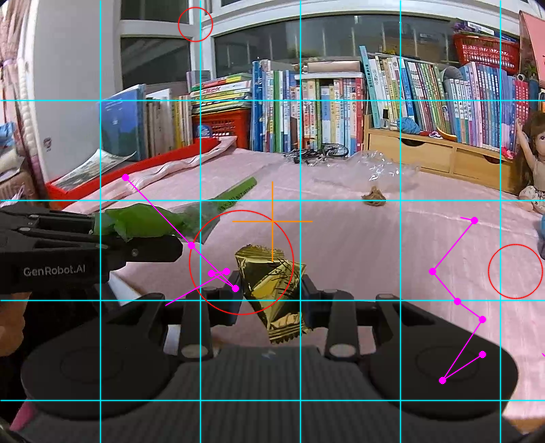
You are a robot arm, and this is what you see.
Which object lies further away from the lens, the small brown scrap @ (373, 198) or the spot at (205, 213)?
small brown scrap @ (373, 198)
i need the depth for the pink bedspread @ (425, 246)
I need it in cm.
27.2
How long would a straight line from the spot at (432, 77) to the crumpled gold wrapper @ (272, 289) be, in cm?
71.9
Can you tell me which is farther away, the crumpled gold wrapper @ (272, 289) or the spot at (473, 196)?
spot at (473, 196)
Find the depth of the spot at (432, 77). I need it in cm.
50.7
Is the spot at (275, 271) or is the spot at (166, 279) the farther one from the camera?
spot at (166, 279)
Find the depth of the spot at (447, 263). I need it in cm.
23.7
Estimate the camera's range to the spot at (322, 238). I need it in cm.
30.8
